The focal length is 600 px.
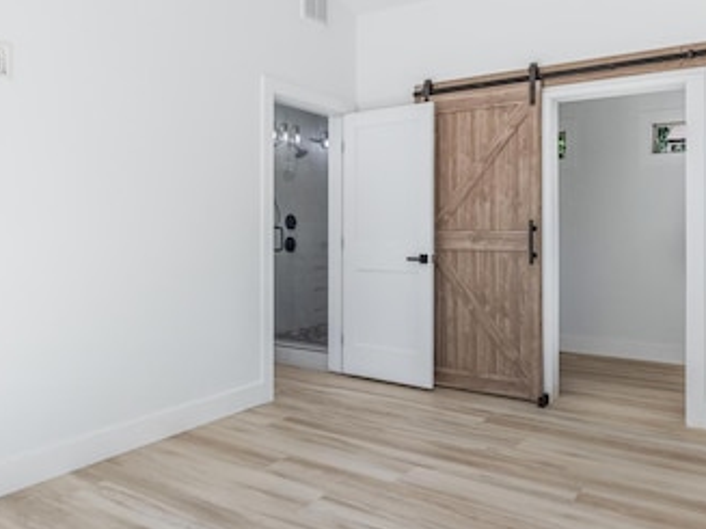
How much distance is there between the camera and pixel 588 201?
18.5 ft

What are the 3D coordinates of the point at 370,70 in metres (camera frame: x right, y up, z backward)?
(0.16, 1.63, -4.92)

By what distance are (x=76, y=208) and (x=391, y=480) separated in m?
2.11

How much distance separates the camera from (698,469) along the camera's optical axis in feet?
9.68

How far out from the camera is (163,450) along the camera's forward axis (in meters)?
3.49

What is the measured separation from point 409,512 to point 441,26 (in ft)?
11.5

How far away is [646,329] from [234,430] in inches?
150

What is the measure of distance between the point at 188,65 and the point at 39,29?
33.5 inches

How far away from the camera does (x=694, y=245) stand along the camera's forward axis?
351cm

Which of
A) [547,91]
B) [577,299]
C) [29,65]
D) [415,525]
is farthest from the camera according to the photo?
[577,299]

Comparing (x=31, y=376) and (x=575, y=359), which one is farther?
(x=575, y=359)

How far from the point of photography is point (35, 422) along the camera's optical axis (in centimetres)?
312

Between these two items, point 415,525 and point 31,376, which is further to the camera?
point 31,376

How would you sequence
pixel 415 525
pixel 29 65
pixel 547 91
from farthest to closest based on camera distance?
pixel 547 91, pixel 29 65, pixel 415 525

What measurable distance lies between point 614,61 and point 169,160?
9.48ft

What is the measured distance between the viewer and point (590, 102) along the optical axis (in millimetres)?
5503

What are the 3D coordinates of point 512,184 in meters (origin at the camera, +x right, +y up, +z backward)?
(1.17, 0.58, -4.19)

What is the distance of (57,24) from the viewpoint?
308cm

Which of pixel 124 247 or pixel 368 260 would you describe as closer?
pixel 124 247

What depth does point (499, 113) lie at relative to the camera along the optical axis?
423 cm

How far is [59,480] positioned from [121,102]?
1.97 metres

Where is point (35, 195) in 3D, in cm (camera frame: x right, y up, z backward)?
(-153, 35, -305)

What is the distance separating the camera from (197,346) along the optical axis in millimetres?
3844
